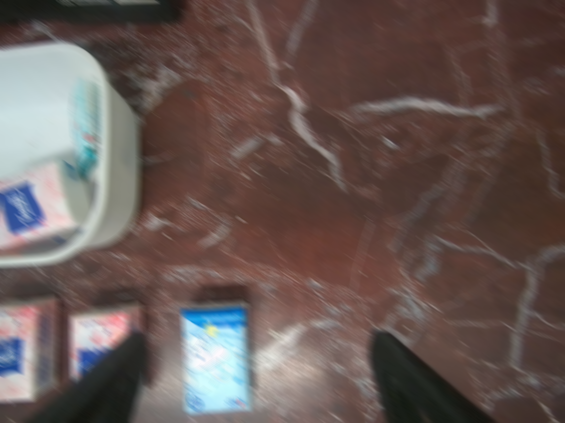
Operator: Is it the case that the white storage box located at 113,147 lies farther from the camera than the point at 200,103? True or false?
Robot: False.
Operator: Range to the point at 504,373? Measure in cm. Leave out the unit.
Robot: 22
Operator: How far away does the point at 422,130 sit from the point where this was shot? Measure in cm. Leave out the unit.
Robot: 24
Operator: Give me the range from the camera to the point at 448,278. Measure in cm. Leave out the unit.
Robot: 22
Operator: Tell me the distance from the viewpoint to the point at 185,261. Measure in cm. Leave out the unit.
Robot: 22
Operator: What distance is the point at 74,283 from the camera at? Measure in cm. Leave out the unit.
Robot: 22
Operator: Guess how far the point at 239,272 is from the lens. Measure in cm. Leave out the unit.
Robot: 22
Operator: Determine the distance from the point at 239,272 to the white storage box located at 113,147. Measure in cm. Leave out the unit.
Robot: 14
